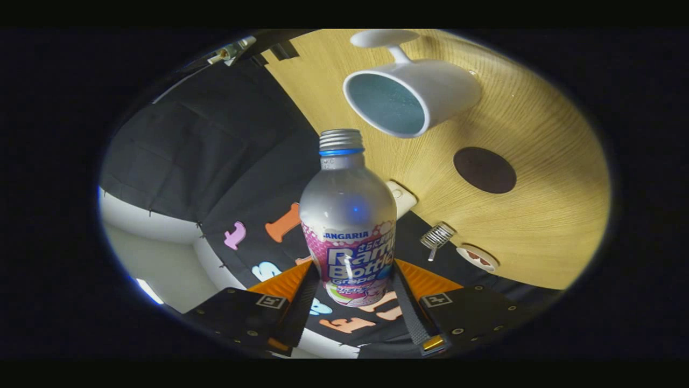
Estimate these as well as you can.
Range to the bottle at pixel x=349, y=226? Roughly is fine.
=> Approximately 9 cm.
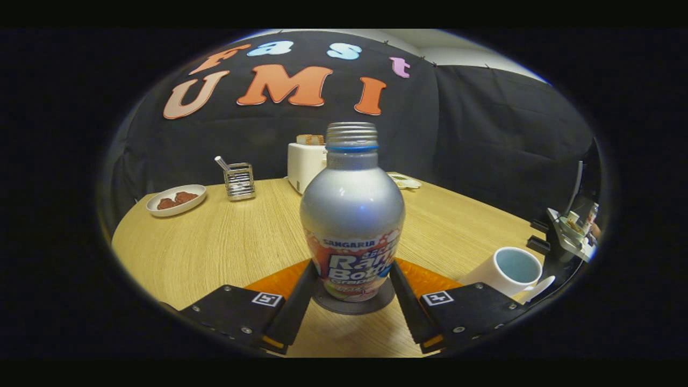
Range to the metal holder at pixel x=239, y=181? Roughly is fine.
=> Approximately 32 cm.
